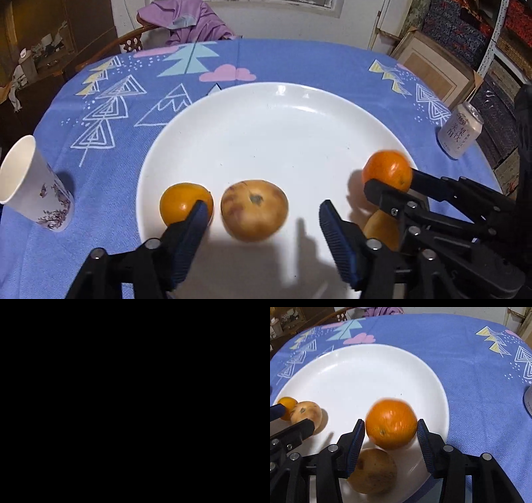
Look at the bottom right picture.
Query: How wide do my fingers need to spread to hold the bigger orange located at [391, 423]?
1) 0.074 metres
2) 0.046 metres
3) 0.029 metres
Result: 2
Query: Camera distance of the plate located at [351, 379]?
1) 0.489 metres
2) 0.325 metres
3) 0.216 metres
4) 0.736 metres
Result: 3
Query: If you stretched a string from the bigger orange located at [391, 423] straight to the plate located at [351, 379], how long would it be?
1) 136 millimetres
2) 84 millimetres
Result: 1
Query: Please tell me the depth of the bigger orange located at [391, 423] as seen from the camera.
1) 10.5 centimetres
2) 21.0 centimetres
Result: 1
